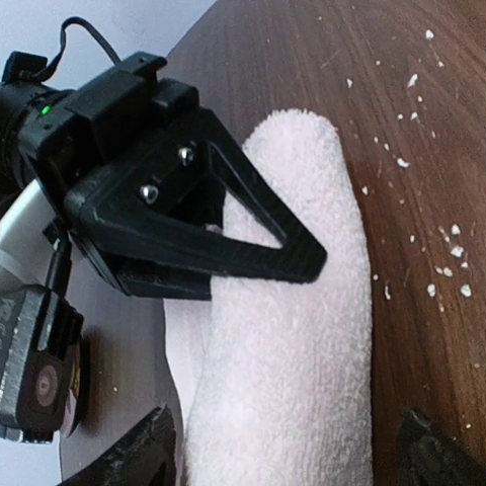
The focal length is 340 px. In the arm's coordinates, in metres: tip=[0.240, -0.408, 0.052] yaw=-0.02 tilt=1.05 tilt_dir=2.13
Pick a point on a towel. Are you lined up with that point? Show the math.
Towel: pixel (269, 359)
Going straight down, the gripper lands at: (285, 429)
Offset right in the image ≈ 0.002 m
Offset up in the image ≈ 0.022 m
Image right, in the arm's axes = (cos(yaw), sin(yaw)) = (cos(-0.02), sin(-0.02)) = (1.000, -0.020)
Image up, in the arm's axes = (-sin(yaw), cos(yaw)) = (0.020, 1.000)
Move = offset right * image right + offset up * image up = 0.002 * (1.000, -0.020) + 0.022 * (0.020, 1.000) = (0.002, 0.022) m
Target = tip + move = (0.240, -0.408) + (0.002, 0.022) = (0.242, -0.386) m
Distance to move = sqrt(0.002^2 + 0.022^2) = 0.022 m
Lined up (within 0.02 m)? 0.022 >= 0.02, so no
